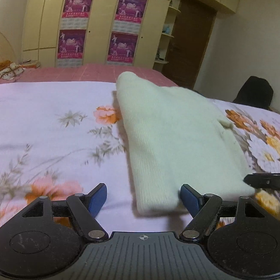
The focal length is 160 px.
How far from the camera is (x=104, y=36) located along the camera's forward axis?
1930mm

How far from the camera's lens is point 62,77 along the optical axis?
142.1 cm

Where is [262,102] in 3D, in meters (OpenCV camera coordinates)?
(1.764, -0.584, 1.817)

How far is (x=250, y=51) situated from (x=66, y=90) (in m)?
3.009

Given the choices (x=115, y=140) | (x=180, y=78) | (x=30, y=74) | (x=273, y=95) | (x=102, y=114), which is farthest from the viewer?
(x=180, y=78)

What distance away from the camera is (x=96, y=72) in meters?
1.528

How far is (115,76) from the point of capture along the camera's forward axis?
151.6 centimetres

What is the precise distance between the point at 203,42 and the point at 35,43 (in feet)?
10.353

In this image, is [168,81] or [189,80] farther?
[189,80]

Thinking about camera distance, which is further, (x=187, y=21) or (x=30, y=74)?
(x=187, y=21)

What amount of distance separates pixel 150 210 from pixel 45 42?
251.7 centimetres

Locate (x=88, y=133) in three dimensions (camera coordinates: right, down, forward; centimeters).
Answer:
(-7.6, -1.0, 23.1)

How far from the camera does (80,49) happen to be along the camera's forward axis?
1958mm

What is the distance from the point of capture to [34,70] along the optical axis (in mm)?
1562

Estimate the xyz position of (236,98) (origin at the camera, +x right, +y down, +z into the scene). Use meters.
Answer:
(1.568, -0.710, 2.245)

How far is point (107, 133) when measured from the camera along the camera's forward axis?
240 millimetres

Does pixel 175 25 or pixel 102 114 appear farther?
pixel 175 25

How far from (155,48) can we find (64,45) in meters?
1.378

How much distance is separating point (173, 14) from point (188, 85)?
1674 millimetres

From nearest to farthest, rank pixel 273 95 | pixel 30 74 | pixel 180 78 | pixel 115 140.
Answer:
1. pixel 115 140
2. pixel 30 74
3. pixel 273 95
4. pixel 180 78

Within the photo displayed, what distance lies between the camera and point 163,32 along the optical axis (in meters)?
2.405

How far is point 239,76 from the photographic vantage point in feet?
7.701

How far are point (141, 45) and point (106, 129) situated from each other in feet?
7.898
